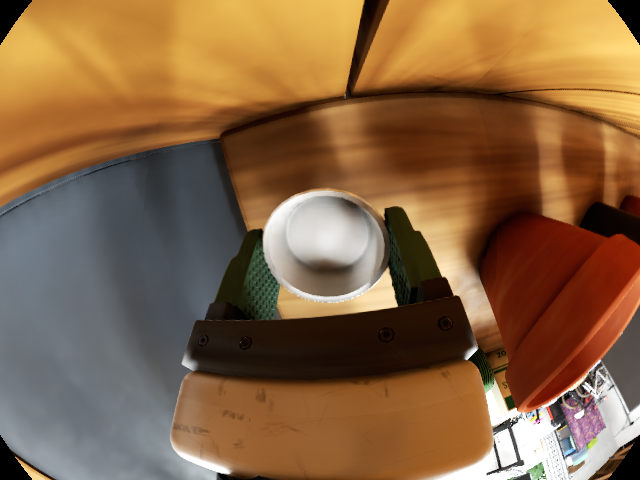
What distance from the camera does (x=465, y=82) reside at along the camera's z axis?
0.10m

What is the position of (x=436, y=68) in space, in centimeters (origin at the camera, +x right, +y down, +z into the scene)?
(5.7, -8.4, 7.8)

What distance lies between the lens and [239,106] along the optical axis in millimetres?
105

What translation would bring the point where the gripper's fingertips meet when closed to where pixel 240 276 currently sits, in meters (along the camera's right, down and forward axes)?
(-0.041, 0.015, -0.033)

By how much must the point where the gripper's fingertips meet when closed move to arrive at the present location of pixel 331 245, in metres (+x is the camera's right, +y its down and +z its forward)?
(0.003, 0.002, 0.009)

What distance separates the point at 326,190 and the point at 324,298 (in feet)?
0.22

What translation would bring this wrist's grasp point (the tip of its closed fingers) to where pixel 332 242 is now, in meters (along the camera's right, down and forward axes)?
(0.003, 0.000, 0.008)

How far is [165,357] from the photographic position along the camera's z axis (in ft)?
0.71

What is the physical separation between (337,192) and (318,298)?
6.6cm

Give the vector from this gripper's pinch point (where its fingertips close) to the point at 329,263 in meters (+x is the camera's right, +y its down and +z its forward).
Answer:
(0.002, 0.013, 0.015)

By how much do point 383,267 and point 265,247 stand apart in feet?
0.21

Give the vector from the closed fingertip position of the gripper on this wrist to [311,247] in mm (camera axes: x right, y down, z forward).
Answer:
(-10, 3, 11)

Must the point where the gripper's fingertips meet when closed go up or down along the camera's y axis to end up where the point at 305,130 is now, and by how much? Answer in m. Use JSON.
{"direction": "up", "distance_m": 0.081}

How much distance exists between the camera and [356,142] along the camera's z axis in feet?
0.49

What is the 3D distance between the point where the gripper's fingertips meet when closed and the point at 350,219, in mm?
20

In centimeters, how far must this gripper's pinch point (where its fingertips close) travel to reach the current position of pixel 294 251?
2.5

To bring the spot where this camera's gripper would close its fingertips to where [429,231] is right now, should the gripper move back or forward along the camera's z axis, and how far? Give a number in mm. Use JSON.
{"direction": "forward", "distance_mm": 46}

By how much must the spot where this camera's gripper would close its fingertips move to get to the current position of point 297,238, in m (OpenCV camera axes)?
(-0.018, -0.003, 0.009)

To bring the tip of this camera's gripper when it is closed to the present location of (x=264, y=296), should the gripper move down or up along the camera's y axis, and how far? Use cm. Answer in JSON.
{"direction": "down", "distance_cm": 2.7}

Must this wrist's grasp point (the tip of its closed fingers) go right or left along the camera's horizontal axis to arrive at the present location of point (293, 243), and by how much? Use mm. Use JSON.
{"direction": "left", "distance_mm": 21}
